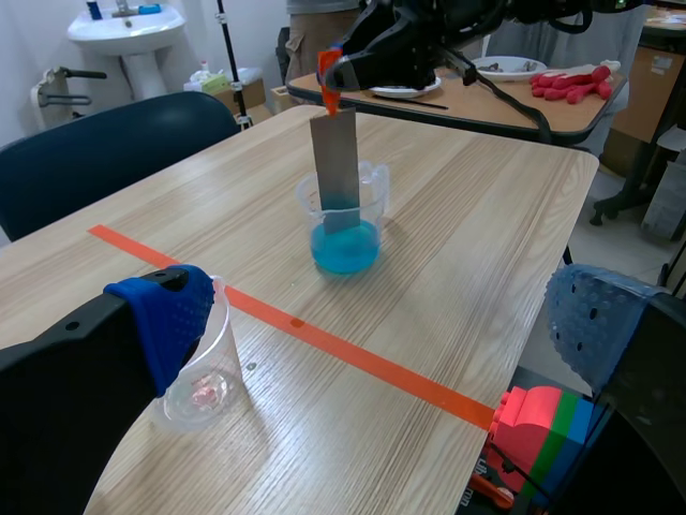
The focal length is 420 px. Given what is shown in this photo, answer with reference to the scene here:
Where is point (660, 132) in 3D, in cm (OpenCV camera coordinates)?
(116.6, -49.7, 154.6)

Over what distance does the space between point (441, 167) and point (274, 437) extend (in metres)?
0.47

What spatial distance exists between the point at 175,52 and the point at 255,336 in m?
2.49

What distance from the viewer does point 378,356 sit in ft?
1.19

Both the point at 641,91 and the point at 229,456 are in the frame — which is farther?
the point at 641,91

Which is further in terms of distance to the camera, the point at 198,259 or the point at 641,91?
the point at 641,91

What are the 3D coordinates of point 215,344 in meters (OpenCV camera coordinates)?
(-0.084, 0.051, 0.271)

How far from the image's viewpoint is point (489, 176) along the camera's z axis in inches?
23.97

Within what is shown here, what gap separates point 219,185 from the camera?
0.64 m

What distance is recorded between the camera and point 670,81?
141.7 cm

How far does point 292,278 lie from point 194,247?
142 mm

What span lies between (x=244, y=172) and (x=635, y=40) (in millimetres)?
1322

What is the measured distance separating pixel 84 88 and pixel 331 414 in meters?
2.60

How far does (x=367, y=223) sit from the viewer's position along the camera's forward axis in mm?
419

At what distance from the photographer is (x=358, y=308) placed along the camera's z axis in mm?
409

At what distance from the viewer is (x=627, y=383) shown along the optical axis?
3.42 inches

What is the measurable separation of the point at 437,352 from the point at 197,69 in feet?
8.49

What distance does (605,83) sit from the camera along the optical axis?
0.85m

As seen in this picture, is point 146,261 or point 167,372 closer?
point 167,372

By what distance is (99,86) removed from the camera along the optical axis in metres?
2.29

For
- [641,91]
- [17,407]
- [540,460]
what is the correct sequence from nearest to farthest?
[17,407]
[540,460]
[641,91]

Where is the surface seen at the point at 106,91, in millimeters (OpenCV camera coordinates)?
(-1334, -974, 2326)

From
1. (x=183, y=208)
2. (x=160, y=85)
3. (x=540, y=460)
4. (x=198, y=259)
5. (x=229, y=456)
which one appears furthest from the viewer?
(x=160, y=85)
